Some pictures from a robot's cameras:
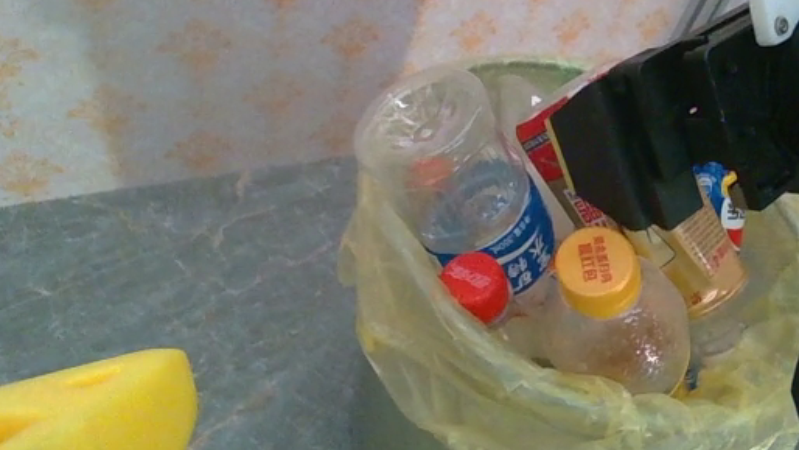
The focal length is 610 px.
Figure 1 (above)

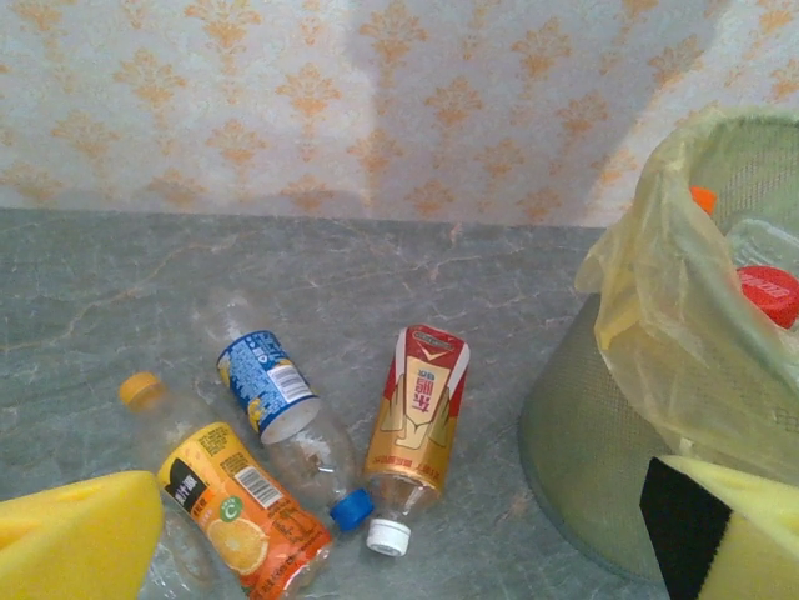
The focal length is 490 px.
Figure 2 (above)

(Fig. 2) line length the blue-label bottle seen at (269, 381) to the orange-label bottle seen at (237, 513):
9.9 cm
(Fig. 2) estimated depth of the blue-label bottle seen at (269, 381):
38.9 cm
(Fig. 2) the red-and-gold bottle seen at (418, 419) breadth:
6.4 cm
